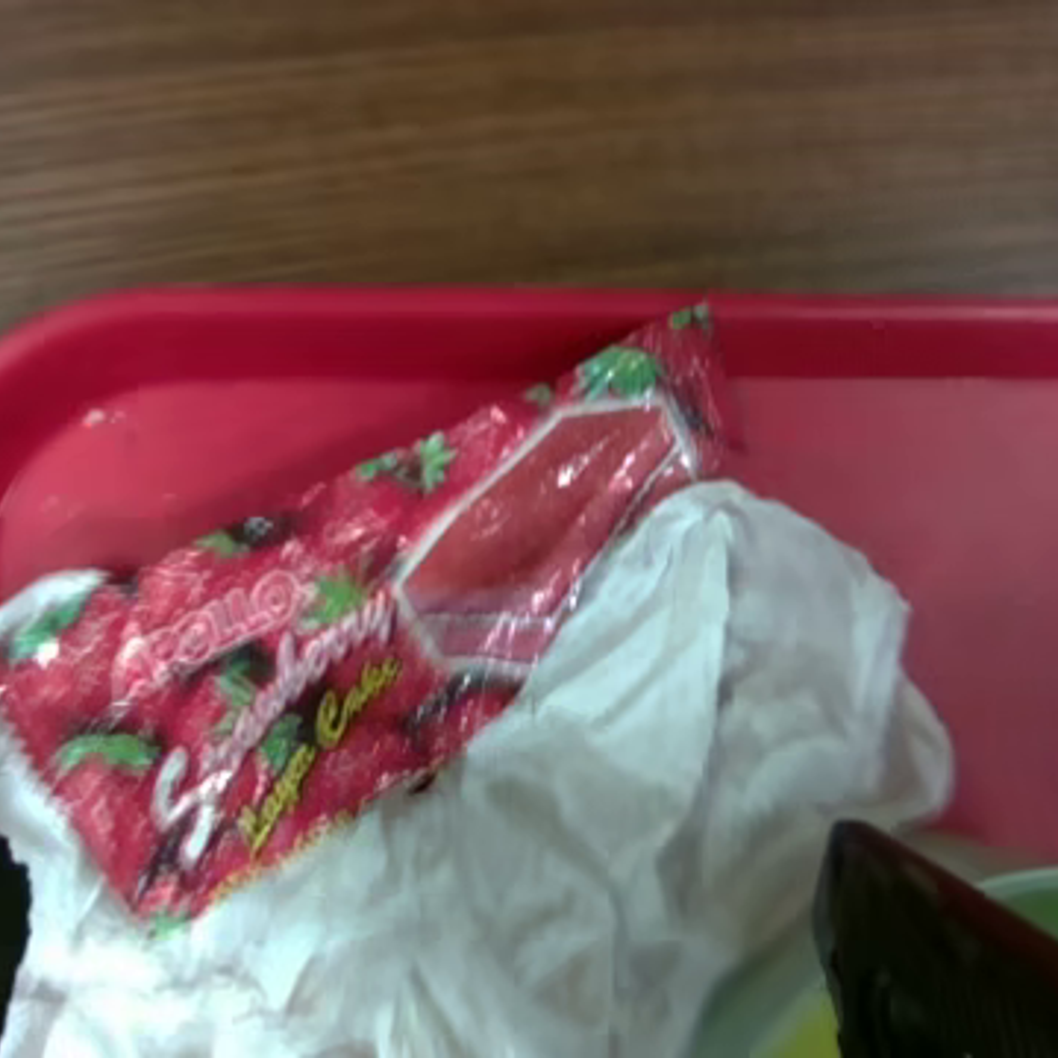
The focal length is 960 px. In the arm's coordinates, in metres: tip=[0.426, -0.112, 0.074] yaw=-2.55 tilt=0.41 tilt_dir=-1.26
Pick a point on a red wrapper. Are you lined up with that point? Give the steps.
Red wrapper: at (265, 680)
Where the gripper would land: (367, 704)
Error right in the image ≈ -0.017 m
Error up in the image ≈ 0.004 m
Image right, in the arm's axes = (cos(yaw), sin(yaw)) = (cos(-2.55), sin(-2.55)) = (-0.830, -0.558)
Image up, in the arm's axes = (-sin(yaw), cos(yaw)) = (0.558, -0.830)
Move = error right × image right + error up × image up = -0.017 × (-0.830, -0.558) + 0.004 × (0.558, -0.830) = (0.016, 0.006) m
New position = tip + move = (0.426, -0.112) + (0.016, 0.006) = (0.442, -0.106) m
Length of the move = √(0.016² + 0.006²) = 0.017 m
Lined up (within 0.02 m)? 0.017 < 0.02, so yes
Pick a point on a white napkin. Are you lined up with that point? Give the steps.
White napkin: at (521, 921)
Where the gripper would land: (367, 704)
Error right in the image ≈ 0.025 m
Error up in the image ≈ -0.033 m
Image right, in the arm's axes = (cos(yaw), sin(yaw)) = (cos(-2.55), sin(-2.55)) = (-0.830, -0.558)
Image up, in the arm's axes = (-sin(yaw), cos(yaw)) = (0.558, -0.830)
Move = error right × image right + error up × image up = 0.025 × (-0.830, -0.558) + (-0.033) × (0.558, -0.830) = (-0.039, 0.013) m
New position = tip + move = (0.426, -0.112) + (-0.039, 0.013) = (0.387, -0.099) m
Length of the move = √((-0.039)² + 0.013²) = 0.041 m
Lined up (within 0.02 m)? 0.041 ≥ 0.02, so no
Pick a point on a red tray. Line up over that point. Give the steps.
Red tray: at (991, 436)
Where the gripper would land: (367, 704)
Error right in the image ≈ 0.125 m
Error up in the image ≈ 0.048 m
Image right, in the arm's axes = (cos(yaw), sin(yaw)) = (cos(-2.55), sin(-2.55)) = (-0.830, -0.558)
Image up, in the arm's axes = (-sin(yaw), cos(yaw)) = (0.558, -0.830)
Move = error right × image right + error up × image up = 0.125 × (-0.830, -0.558) + 0.048 × (0.558, -0.830) = (-0.077, -0.110) m
New position = tip + move = (0.426, -0.112) + (-0.077, -0.110) = (0.349, -0.222) m
Length of the move = √((-0.077)² + (-0.110)²) = 0.134 m
Lined up before moving (within 0.02 m)? 0.134 ≥ 0.02, so no
